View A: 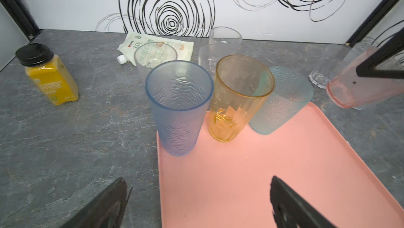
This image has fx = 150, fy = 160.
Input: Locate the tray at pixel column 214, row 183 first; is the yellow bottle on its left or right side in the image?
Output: left
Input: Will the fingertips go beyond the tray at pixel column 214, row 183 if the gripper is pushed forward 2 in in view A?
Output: no
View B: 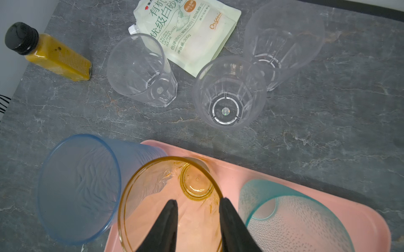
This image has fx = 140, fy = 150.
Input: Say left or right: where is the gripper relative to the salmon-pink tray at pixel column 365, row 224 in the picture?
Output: left
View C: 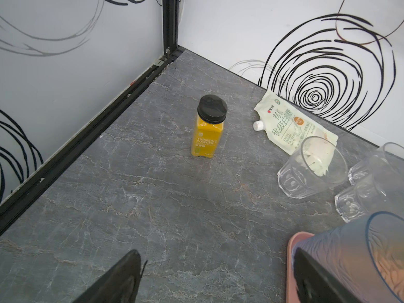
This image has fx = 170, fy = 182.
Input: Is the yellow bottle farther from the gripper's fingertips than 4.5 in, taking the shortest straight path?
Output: yes
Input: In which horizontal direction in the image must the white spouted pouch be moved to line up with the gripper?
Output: left
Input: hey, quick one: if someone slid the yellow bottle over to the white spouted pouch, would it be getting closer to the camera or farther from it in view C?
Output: farther
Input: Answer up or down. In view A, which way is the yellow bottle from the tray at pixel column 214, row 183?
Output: up
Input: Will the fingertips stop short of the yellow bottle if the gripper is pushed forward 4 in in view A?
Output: yes
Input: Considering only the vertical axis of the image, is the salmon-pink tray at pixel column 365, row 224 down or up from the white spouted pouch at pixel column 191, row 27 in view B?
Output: down
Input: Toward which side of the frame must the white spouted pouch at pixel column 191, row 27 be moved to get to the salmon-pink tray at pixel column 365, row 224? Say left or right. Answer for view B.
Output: right
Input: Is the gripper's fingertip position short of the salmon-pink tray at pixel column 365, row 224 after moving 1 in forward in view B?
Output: yes
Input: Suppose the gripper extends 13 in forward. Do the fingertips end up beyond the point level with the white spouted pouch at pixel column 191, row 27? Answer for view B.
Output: yes
